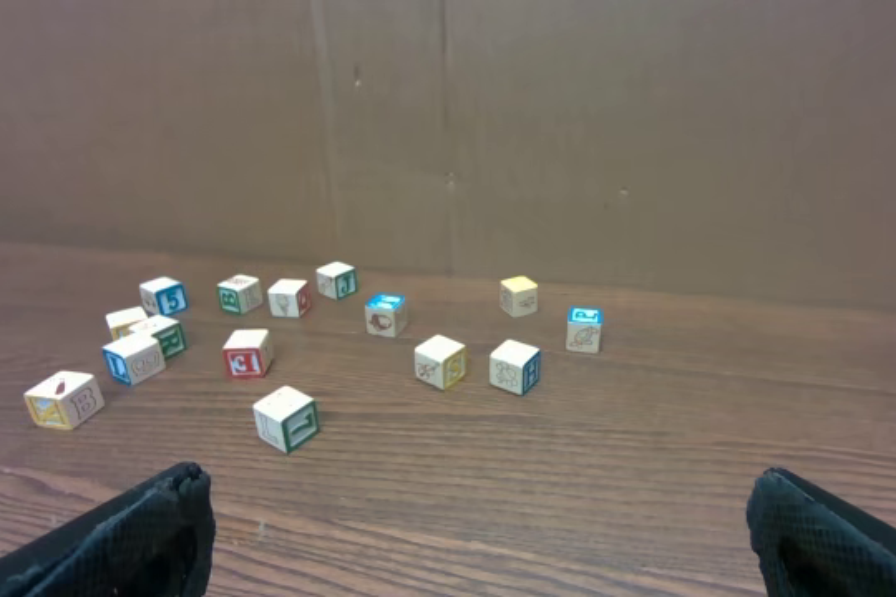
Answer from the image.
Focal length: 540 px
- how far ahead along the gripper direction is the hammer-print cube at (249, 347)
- 312 millimeters
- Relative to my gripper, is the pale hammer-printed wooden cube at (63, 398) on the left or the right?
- left
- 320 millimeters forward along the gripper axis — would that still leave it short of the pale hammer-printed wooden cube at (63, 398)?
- no
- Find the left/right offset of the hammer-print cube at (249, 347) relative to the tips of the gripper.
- 203 millimeters to the left
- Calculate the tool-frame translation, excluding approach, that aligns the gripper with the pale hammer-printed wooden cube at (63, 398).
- 308 millimeters to the left, then 153 millimeters down
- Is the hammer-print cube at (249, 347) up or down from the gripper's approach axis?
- down
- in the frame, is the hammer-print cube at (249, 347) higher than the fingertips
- yes
